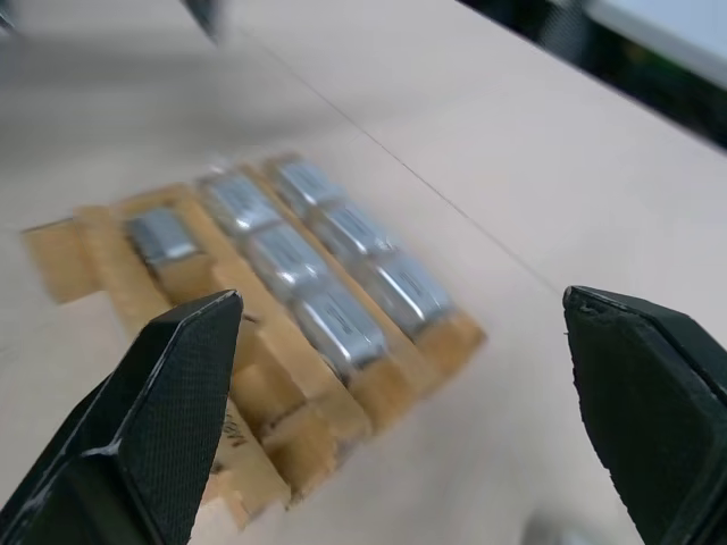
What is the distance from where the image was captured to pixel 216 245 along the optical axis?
0.243 metres

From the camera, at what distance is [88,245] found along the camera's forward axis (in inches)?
9.16

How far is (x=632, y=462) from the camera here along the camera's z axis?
73mm

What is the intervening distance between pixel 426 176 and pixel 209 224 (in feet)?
0.682

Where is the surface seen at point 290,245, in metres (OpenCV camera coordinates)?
(-0.035, -0.013, 0.238)

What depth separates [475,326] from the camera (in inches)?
9.32

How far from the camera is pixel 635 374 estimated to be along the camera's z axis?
0.072m

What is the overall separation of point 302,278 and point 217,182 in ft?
0.275

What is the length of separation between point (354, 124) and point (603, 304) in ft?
1.209

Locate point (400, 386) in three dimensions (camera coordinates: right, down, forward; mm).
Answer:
(21, 56, 217)

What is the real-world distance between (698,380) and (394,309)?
17.7 centimetres

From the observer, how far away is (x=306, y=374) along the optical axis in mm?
208

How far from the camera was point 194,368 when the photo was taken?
7.6 centimetres

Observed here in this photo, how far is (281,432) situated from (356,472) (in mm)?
53

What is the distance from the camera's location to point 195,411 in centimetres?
7.5

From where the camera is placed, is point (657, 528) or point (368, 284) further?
point (368, 284)

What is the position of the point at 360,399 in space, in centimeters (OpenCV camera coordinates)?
(0.2, 6.0, 20.9)

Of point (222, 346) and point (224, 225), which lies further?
point (224, 225)

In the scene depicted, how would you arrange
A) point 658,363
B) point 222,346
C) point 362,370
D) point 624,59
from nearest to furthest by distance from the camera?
point 658,363
point 222,346
point 362,370
point 624,59

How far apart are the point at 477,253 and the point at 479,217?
44 mm

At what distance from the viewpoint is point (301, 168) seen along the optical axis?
11.26 inches

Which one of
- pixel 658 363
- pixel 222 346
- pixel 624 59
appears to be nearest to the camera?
pixel 658 363

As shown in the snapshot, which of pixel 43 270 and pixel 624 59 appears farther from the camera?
pixel 624 59
